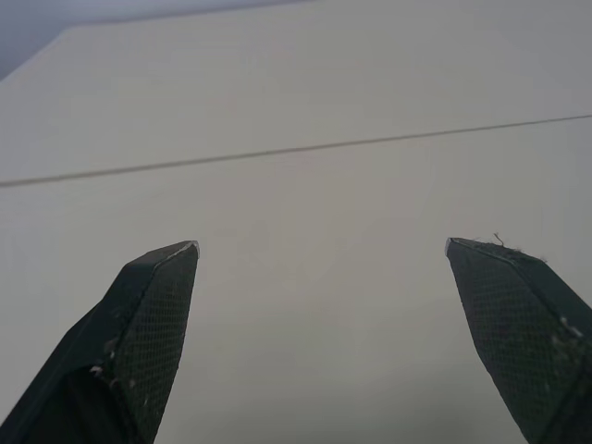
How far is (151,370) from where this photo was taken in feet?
0.222

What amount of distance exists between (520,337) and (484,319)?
0.50 inches

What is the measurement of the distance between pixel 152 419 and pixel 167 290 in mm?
24

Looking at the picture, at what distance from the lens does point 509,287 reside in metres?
0.072

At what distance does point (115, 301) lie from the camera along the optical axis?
65 millimetres

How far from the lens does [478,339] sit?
0.276ft

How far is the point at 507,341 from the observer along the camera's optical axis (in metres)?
0.071

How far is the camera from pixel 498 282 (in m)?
0.076

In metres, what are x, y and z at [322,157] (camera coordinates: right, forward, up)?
(0.019, 0.262, 0.047)

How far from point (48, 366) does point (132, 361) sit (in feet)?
0.040

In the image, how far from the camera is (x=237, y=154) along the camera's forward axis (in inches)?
10.86

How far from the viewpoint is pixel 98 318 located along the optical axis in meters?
0.062

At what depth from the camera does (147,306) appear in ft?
0.220

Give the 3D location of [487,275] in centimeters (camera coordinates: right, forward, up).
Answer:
(4.2, 7.9, -1.2)

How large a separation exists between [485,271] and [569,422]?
0.031 meters

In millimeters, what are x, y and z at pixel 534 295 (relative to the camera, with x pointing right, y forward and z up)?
(44, 67, -14)

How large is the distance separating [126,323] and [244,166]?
212 mm

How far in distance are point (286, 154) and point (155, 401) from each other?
0.713 ft
